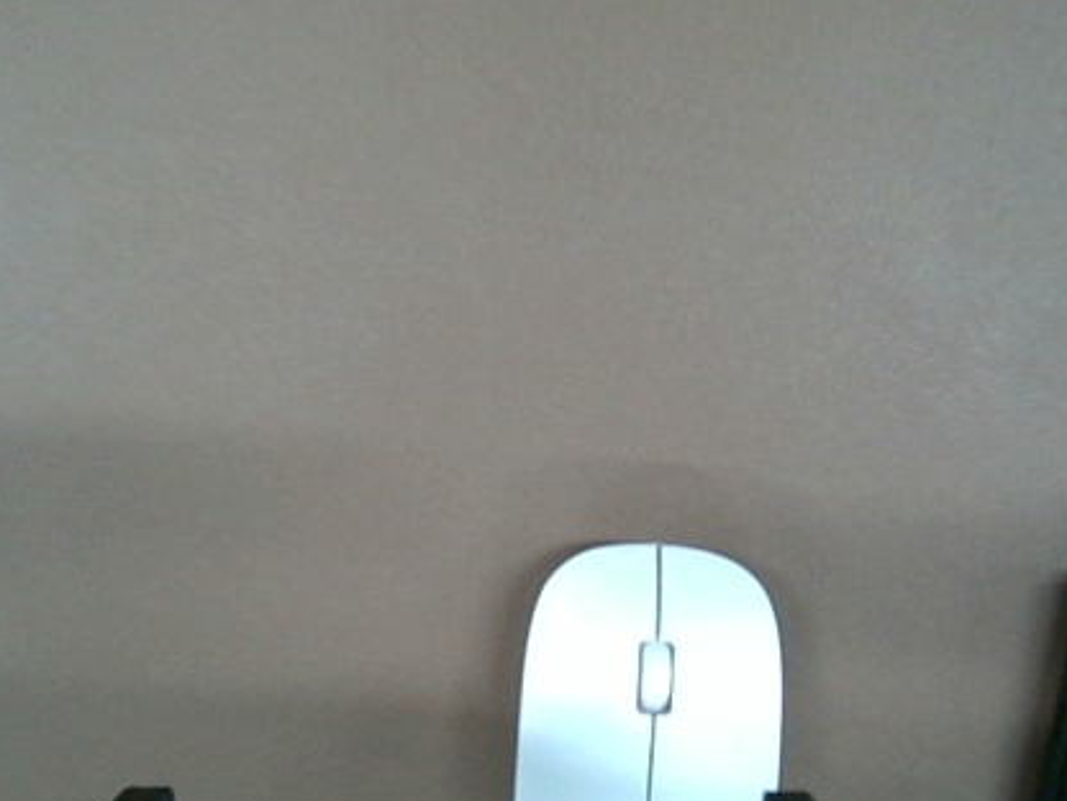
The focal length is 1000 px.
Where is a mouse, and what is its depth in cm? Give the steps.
Pixel: (652, 648)
Edges: (517, 771), (773, 789)
Size in pixels = sqrt((773 - 517)^2 + (789 - 771)^2) = 257 px
Actual size ≈ 5.5 cm
Distance from the camera = focal length * actual size / size in pixels = 1000 * 5.5 / 257 = 21.4 cm
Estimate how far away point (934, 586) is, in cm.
23.2
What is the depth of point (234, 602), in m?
0.235
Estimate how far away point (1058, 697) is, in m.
0.234
